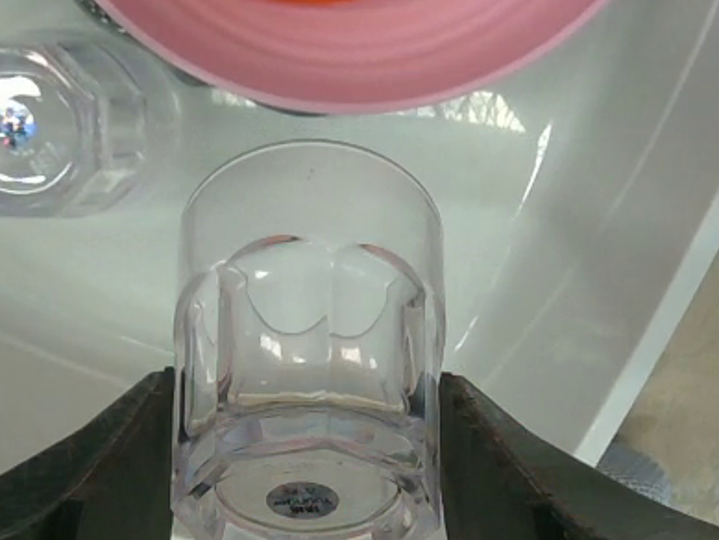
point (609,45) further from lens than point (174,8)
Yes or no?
Yes
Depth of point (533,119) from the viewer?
26.6 cm
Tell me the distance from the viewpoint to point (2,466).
20.7 cm
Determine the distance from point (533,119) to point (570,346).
8.4 cm
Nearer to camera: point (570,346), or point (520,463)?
Point (520,463)
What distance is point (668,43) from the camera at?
24.0 cm
